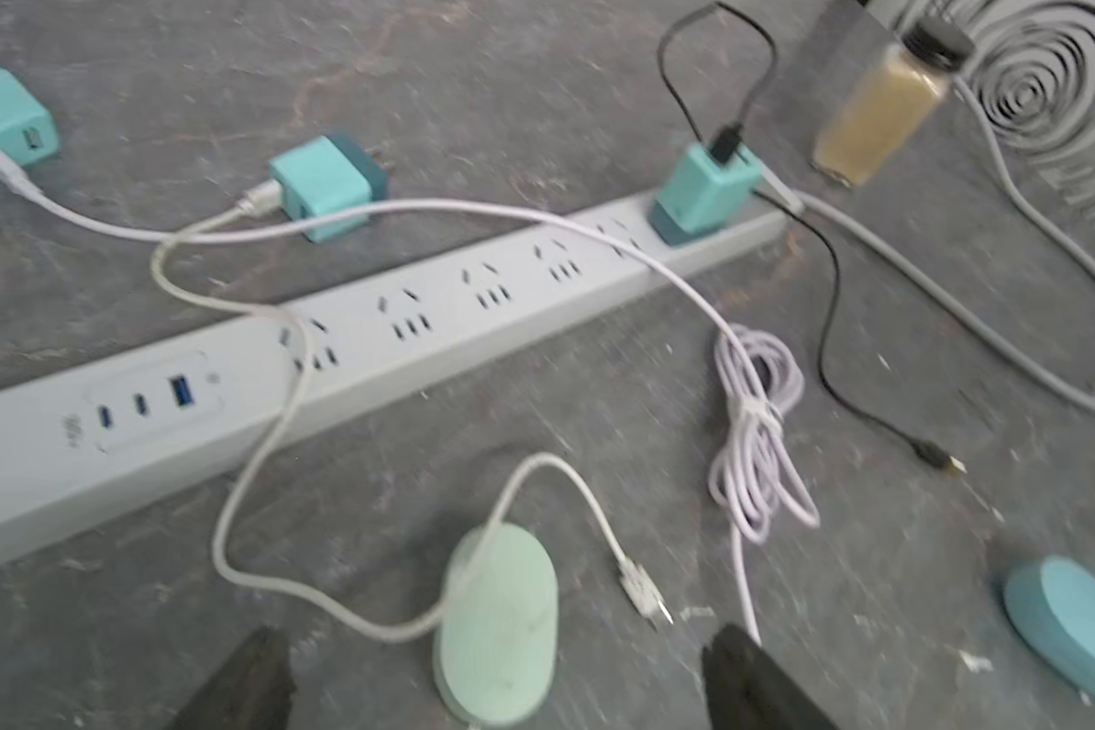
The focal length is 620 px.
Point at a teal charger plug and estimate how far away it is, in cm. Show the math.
Location: (702, 197)
Edge pixels: (670, 244), (724, 162)
Apparent size = sqrt((724 - 670)^2 + (244 - 162)^2) = 98 px
True size: about 4.7 cm
Distance from the camera = focal length * true size / apparent size = 620 * 4.7 / 98 = 29.7 cm
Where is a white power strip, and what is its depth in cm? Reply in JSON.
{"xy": [66, 449], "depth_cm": 20.0}
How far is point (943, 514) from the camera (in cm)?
31.4
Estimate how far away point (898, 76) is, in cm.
40.5
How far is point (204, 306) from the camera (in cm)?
27.6
